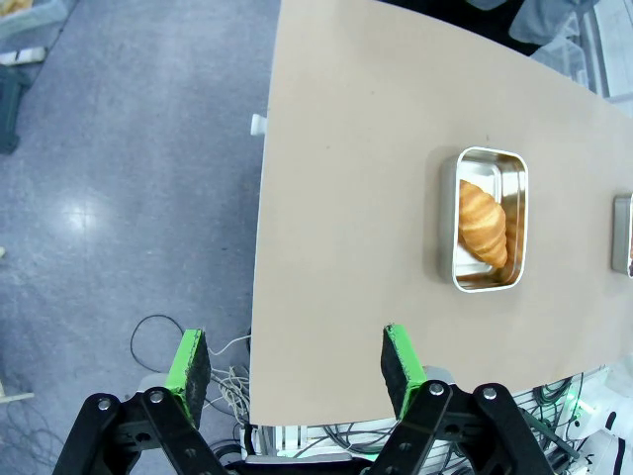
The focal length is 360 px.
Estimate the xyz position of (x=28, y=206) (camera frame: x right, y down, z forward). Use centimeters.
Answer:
(-114.6, -15.8, 114.0)

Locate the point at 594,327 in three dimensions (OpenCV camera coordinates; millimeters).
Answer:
(609, 175, 579)

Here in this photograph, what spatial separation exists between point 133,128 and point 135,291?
2.057 ft

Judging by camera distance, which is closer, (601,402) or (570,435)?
(601,402)

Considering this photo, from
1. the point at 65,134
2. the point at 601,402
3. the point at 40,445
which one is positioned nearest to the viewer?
the point at 601,402

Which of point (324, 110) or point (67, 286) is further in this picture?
point (67, 286)

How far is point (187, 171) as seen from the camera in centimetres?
126.3

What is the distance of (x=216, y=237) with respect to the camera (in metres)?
1.313

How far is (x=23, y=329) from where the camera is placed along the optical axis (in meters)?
1.181

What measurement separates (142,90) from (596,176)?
1.445 meters

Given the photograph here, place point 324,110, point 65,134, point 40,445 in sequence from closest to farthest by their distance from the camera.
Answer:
point 324,110
point 65,134
point 40,445

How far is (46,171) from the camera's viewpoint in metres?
1.143

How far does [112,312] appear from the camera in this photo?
126.0cm

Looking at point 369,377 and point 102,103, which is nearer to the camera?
point 369,377

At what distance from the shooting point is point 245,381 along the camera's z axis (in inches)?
53.95

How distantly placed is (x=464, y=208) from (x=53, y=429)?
1.900 metres

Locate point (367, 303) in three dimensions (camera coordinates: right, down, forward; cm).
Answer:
(7.6, 7.6, 46.0)

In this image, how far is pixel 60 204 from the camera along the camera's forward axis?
1.171 m

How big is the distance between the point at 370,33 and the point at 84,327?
1.434 metres

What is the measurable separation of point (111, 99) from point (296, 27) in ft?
3.653

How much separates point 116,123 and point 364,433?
1313 millimetres

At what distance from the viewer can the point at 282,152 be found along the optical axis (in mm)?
416

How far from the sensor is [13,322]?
3.832 ft
